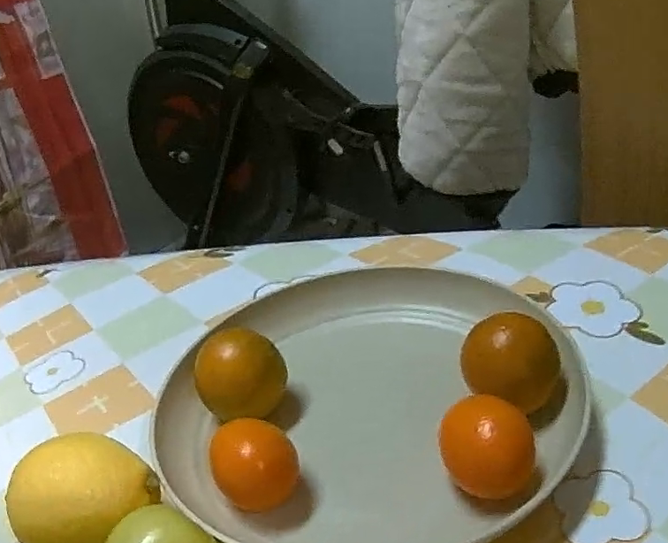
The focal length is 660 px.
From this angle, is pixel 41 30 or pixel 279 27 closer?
pixel 41 30

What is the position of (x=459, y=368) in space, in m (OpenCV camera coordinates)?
(0.061, 0.045, 0.314)

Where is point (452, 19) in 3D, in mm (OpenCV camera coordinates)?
(138, -284, 691)

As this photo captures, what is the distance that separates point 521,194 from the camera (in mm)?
1260

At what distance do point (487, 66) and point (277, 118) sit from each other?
22.43 inches

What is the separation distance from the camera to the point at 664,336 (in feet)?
1.059

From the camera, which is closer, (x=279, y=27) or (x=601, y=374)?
(x=601, y=374)

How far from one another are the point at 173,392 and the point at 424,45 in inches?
22.25

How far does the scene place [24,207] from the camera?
104.4 centimetres

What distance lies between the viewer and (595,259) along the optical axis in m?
0.400

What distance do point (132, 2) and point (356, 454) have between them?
1.501 m

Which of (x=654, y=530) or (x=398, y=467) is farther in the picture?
(x=398, y=467)

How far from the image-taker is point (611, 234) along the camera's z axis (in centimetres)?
43.0

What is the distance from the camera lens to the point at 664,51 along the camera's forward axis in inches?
18.82

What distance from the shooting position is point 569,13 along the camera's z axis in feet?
2.196

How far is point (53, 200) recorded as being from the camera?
1.085 meters

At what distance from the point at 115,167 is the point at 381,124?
2.627 feet
